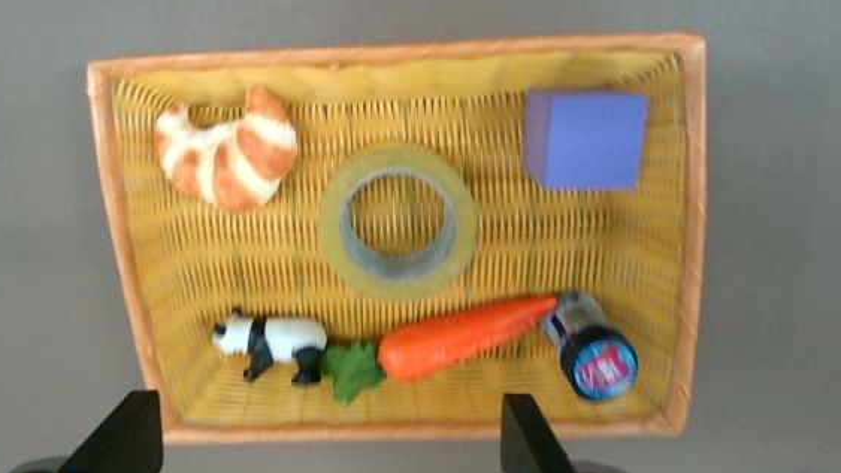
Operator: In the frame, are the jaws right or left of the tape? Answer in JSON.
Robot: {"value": "left"}
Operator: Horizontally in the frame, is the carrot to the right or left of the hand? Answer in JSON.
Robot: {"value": "right"}
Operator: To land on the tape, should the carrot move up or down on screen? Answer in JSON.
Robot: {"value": "up"}
